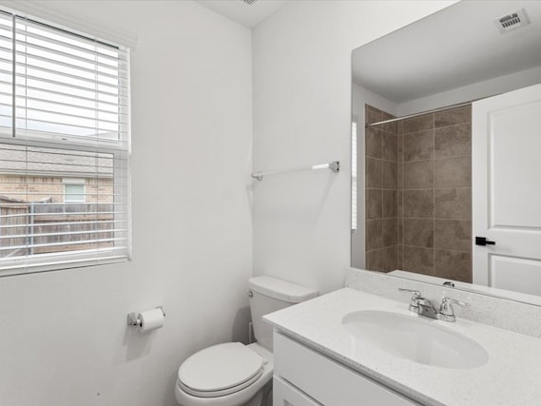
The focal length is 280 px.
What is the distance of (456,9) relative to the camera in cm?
111

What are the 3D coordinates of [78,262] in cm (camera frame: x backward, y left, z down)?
(-129, 92, 28)

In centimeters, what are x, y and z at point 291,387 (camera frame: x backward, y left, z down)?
(-101, -7, 67)

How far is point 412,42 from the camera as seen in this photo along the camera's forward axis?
125 cm

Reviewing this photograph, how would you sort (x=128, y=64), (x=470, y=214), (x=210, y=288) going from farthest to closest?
1. (x=210, y=288)
2. (x=128, y=64)
3. (x=470, y=214)

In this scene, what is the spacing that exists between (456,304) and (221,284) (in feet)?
4.14

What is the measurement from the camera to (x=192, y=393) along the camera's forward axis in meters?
1.22

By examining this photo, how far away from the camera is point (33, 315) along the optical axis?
1.16 meters

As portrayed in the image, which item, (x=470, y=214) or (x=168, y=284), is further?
(x=168, y=284)

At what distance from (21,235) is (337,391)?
1394 millimetres

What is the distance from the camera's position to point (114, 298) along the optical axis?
1369 mm

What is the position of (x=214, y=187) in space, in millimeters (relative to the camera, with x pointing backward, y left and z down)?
(-1778, 364, -98)

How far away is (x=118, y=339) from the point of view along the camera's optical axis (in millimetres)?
1378

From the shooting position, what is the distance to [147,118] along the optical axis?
58.7 inches

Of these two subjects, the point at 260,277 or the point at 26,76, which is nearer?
the point at 26,76

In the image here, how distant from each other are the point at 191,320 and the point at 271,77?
162 centimetres

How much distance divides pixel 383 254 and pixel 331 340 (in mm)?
595

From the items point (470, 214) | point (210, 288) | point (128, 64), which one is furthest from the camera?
point (210, 288)

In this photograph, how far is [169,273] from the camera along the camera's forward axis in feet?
5.14

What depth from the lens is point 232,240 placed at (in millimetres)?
1878

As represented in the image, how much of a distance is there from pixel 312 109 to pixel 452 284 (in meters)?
1.08

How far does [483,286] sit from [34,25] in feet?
6.97
